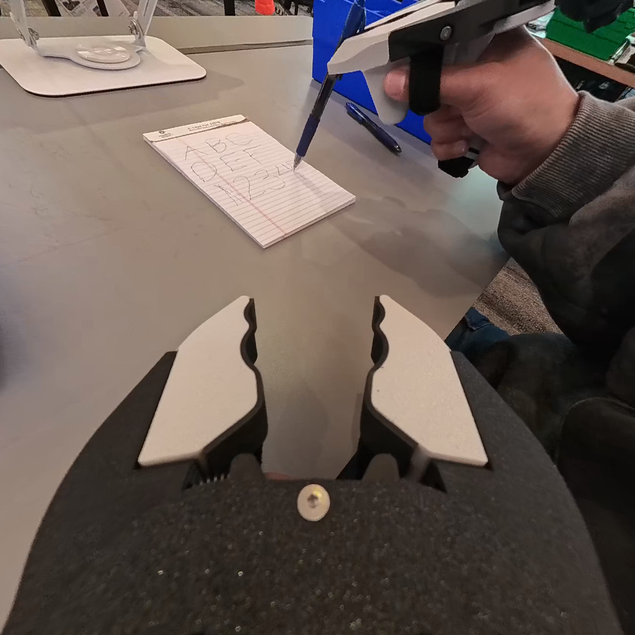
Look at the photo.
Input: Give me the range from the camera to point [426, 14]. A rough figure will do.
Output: approximately 7 inches
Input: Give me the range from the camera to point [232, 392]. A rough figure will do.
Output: approximately 3 inches
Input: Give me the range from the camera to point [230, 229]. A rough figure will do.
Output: approximately 9 inches
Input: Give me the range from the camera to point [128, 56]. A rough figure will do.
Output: approximately 15 inches
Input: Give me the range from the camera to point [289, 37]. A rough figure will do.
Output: approximately 23 inches
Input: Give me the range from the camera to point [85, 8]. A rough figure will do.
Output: approximately 60 inches
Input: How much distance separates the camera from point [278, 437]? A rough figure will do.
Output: approximately 6 inches
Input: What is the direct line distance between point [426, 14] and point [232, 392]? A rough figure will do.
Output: approximately 10 inches
